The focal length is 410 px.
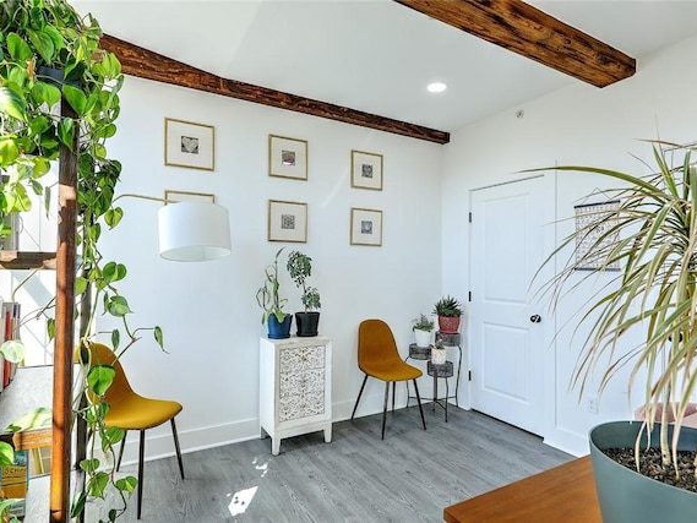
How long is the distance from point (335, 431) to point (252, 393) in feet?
2.42

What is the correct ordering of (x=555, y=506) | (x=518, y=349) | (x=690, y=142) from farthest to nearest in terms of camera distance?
(x=518, y=349) > (x=690, y=142) > (x=555, y=506)

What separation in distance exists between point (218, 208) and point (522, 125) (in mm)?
2582

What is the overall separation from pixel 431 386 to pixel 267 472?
1.94 metres

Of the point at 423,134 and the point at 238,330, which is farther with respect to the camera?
the point at 423,134

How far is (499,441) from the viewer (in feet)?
10.3

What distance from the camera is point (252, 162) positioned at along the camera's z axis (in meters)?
3.21

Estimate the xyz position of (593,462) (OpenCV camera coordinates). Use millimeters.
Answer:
(415, 339, 680)

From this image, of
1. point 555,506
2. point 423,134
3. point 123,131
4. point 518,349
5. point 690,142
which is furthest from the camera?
point 423,134

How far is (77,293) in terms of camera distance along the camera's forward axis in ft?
2.74

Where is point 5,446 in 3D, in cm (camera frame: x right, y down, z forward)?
(-56, 30, 68)

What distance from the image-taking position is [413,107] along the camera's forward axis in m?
3.49

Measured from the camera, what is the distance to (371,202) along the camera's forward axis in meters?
3.77

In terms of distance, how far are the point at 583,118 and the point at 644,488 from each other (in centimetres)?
300

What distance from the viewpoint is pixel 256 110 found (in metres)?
3.23

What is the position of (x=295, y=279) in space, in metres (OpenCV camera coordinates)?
(-0.42, 0.15, 3.30)

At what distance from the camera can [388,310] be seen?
385 cm

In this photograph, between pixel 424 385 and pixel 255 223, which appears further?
pixel 424 385

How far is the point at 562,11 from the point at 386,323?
8.66 feet

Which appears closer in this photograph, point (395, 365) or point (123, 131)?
point (123, 131)

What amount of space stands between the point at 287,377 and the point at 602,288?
7.24 ft

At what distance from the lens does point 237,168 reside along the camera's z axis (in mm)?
3150

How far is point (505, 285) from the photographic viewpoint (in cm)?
351
